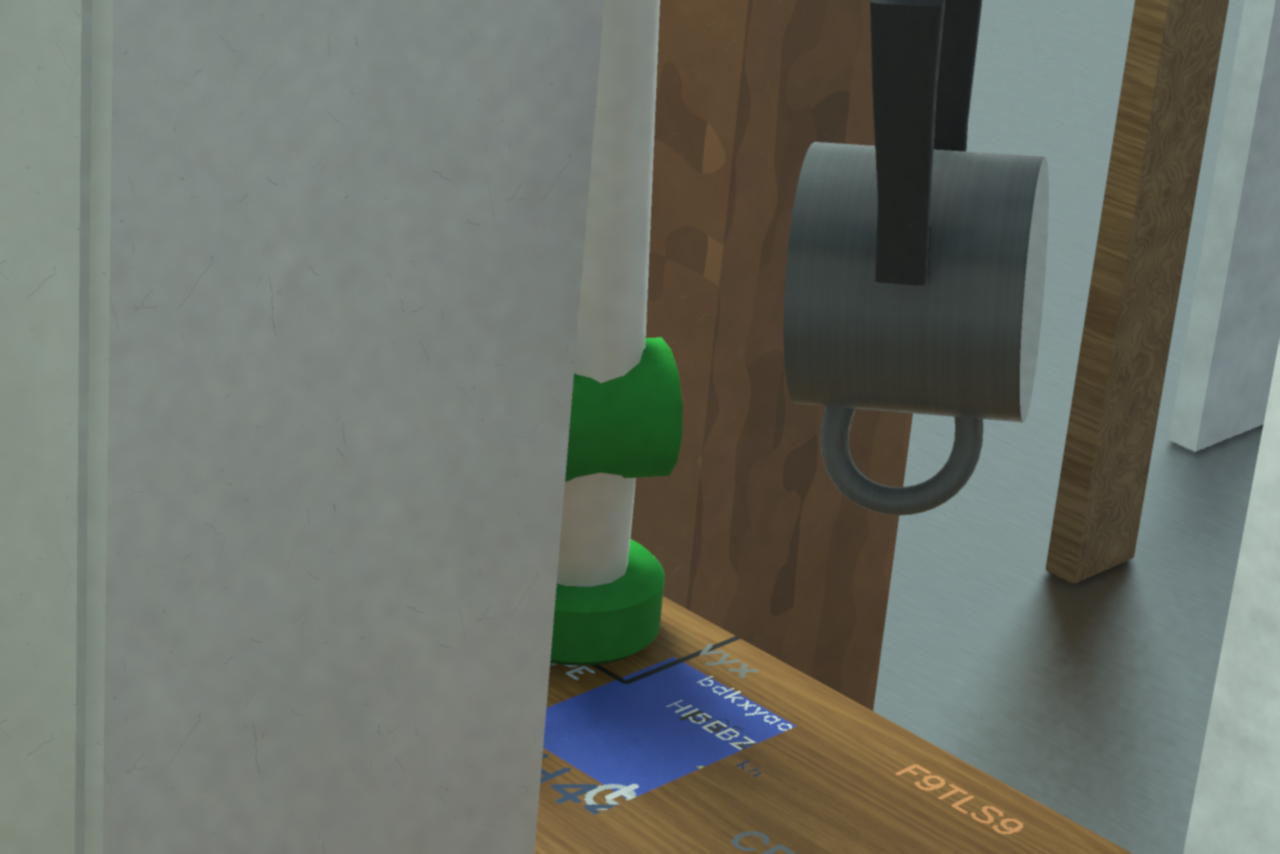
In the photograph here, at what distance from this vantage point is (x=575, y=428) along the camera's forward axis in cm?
138.3

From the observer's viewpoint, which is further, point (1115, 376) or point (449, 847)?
point (1115, 376)

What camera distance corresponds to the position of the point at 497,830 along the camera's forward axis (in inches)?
41.25

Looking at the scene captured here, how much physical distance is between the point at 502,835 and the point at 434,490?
155 millimetres

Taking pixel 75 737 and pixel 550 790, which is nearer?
pixel 75 737

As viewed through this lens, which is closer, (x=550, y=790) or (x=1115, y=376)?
(x=550, y=790)

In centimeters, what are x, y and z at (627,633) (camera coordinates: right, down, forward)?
(-0.6, 9.9, 142.8)

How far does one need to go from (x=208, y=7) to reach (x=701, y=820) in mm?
591

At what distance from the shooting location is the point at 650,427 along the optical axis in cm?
139.4

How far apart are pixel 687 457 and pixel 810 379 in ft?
5.259

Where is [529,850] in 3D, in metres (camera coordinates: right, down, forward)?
(-0.039, 0.151, 1.067)

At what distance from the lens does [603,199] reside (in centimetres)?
136.3

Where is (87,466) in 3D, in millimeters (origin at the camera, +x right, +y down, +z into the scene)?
(-157, 11, 851)

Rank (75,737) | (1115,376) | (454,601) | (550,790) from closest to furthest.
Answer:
(75,737), (454,601), (550,790), (1115,376)

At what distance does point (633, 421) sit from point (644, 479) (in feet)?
4.173

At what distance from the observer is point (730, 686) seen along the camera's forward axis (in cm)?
142.3

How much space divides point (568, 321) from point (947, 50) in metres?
0.182

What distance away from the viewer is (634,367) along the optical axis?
1.397 meters

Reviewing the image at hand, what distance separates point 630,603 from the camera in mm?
1423

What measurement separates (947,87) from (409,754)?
30.2 centimetres

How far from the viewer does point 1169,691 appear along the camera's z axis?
10.912ft

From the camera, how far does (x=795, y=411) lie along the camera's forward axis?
267.3 centimetres

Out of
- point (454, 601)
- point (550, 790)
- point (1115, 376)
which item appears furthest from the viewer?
point (1115, 376)
